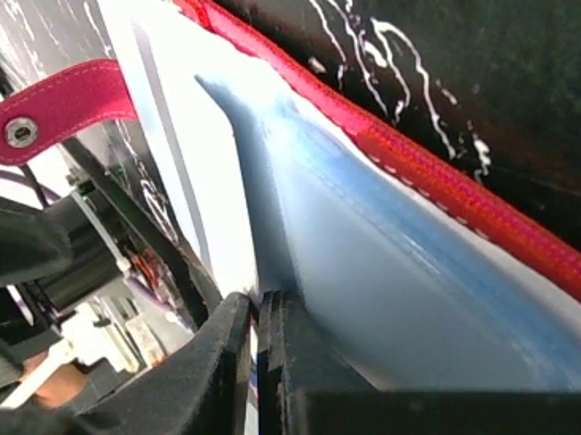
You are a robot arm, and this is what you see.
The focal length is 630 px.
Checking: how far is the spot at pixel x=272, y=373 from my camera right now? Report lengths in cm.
9
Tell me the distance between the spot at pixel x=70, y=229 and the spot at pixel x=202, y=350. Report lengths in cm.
28
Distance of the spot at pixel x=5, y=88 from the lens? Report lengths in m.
0.62
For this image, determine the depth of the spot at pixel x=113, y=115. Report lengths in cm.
19
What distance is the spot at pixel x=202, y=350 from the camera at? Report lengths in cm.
10
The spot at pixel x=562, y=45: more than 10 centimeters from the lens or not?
no
